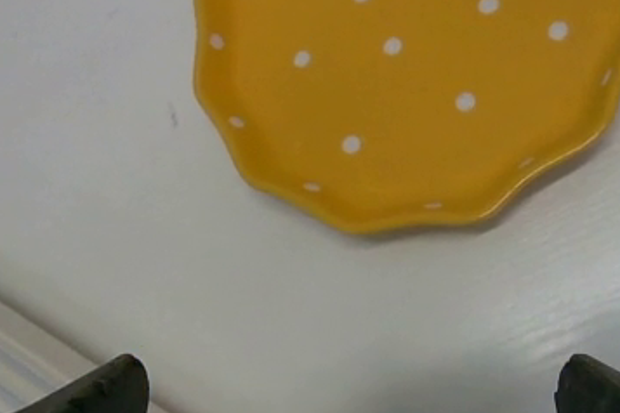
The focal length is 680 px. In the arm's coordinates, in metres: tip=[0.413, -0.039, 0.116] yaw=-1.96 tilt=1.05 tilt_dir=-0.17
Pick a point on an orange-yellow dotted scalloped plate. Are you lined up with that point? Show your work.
Orange-yellow dotted scalloped plate: pixel (429, 28)
Spot straight below the gripper: (448, 380)
Offset right in the image: about 0.000 m
Offset up in the image: about 0.130 m
Image right, in the arm's axes = (cos(yaw), sin(yaw)) = (cos(-1.96), sin(-1.96)) = (-0.379, -0.925)
Image up, in the arm's axes = (-sin(yaw), cos(yaw)) = (0.925, -0.379)
Move = offset right * image right + offset up * image up = 0.000 * (-0.379, -0.925) + 0.130 * (0.925, -0.379) = (0.120, -0.049) m
Goal = tip + move = (0.413, -0.039) + (0.120, -0.049) = (0.533, -0.088) m
Distance to move = sqrt(0.120^2 + (-0.049)^2) = 0.130 m
Lined up (within 0.02 m)? 0.130 >= 0.02, so no
